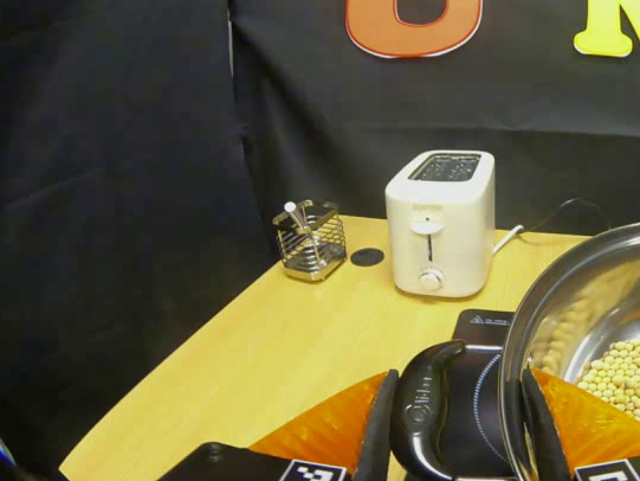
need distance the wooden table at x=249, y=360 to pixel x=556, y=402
I'd say 36.1 centimeters.
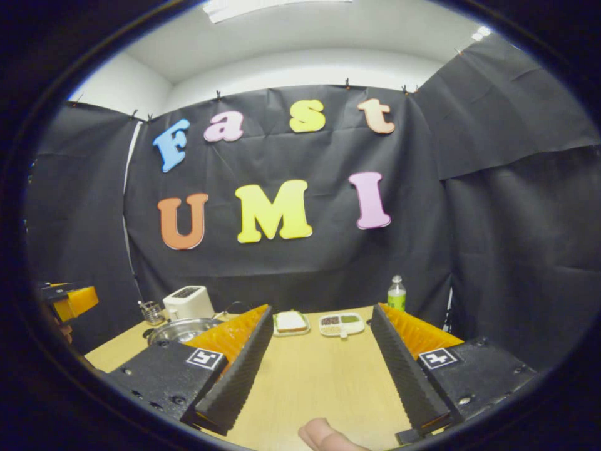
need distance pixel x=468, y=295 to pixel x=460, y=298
I'd say 7.2 centimeters.
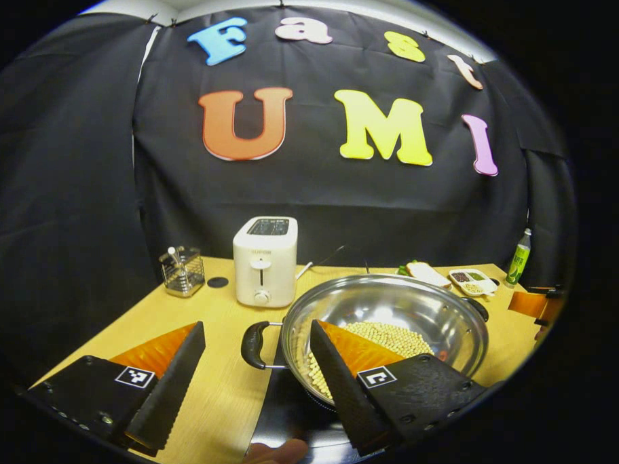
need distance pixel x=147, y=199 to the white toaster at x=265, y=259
I'd say 54.1 centimeters.
